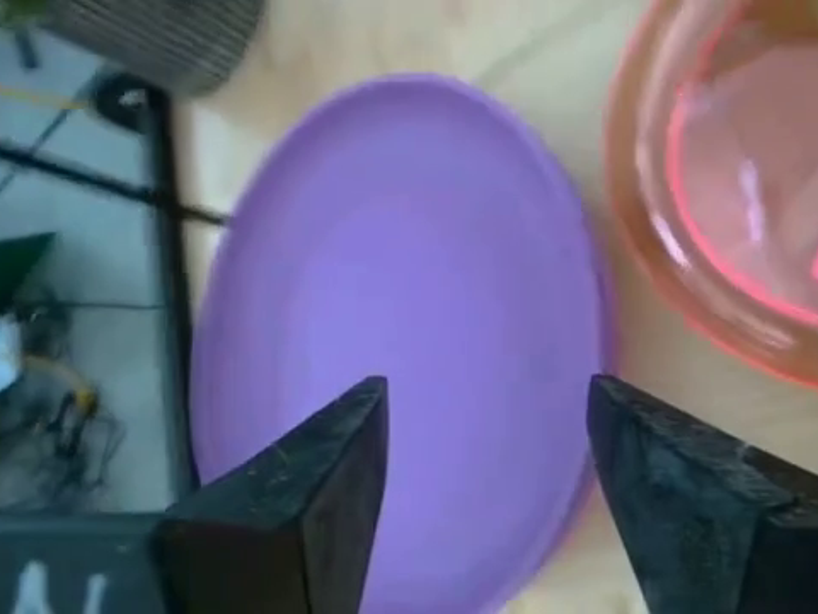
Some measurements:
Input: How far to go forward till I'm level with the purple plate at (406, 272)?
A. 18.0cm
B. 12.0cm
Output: B
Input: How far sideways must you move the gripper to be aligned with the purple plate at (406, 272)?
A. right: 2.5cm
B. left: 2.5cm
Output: B
